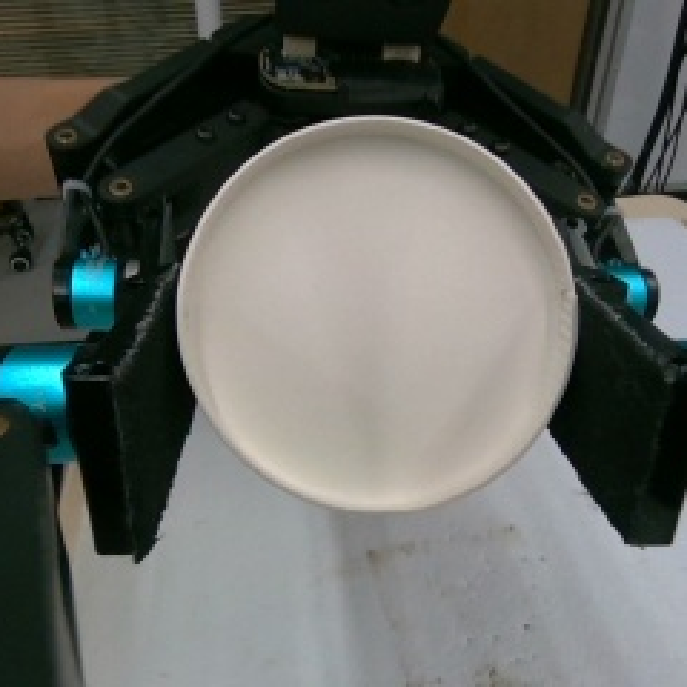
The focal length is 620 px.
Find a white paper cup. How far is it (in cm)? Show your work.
Pixel: (376, 316)
Edges: (178, 314), (576, 314)
Size in pixels = 576 − 178 = 398 px
Actual size ≈ 5.6 cm
Depth = focal length × actual size / size in pixels = 620 × 5.6 / 398 = 8.7 cm
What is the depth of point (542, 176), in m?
0.153
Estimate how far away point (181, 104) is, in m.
0.160
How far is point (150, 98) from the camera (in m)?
0.155
